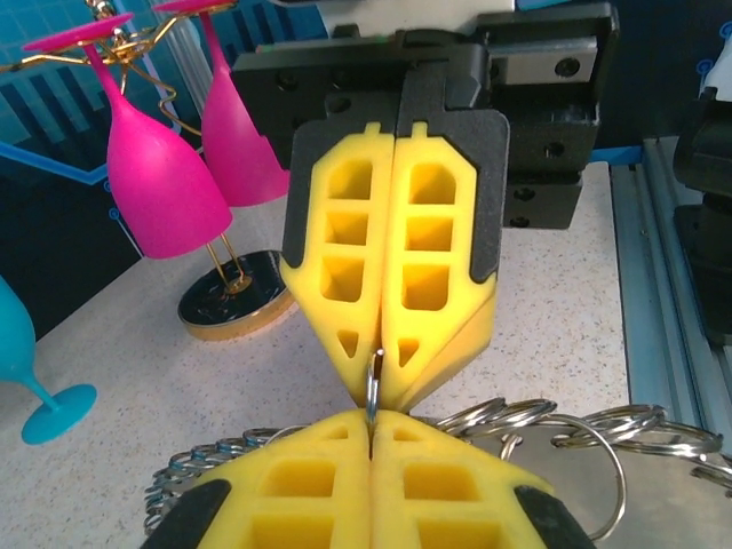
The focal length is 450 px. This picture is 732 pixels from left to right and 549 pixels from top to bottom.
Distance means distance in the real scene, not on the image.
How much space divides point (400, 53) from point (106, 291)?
2.295ft

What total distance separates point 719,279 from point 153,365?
554 mm

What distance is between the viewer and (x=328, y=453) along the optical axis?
2.86 inches

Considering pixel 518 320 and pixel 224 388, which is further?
pixel 224 388

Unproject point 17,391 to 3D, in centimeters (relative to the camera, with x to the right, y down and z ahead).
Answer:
(-40.7, 13.8, 51.5)

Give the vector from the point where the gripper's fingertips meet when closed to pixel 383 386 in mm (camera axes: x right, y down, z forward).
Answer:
(3, -10, 3)

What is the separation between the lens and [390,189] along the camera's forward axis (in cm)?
10.3

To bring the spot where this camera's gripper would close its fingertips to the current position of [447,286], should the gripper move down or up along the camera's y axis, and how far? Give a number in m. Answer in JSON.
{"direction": "up", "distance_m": 0.031}

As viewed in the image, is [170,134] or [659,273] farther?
[659,273]

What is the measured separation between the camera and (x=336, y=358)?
100mm

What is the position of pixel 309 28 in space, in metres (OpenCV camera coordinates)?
(-0.092, -0.399, 0.717)

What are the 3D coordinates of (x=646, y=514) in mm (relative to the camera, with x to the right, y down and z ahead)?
(109, 93, 170)

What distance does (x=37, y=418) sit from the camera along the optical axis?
1.507ft

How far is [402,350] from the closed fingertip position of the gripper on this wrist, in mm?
19

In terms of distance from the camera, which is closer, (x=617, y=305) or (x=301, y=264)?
(x=301, y=264)

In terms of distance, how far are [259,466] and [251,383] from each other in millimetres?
377

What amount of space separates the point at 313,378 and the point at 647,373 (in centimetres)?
27.2

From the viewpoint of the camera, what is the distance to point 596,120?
4.73 inches

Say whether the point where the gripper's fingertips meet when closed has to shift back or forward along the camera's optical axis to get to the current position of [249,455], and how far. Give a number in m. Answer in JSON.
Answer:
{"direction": "back", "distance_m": 0.021}

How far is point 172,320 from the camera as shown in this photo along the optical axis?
1.830ft

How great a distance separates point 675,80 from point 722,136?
1.121 ft

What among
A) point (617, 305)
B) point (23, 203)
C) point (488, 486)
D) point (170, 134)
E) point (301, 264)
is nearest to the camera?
point (488, 486)

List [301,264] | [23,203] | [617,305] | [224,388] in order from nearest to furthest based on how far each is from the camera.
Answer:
1. [301,264]
2. [617,305]
3. [224,388]
4. [23,203]

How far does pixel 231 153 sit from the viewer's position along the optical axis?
0.389 metres

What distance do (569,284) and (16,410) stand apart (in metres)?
0.600

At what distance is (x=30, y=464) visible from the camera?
41.1cm

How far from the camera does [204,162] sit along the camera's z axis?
38.0 cm
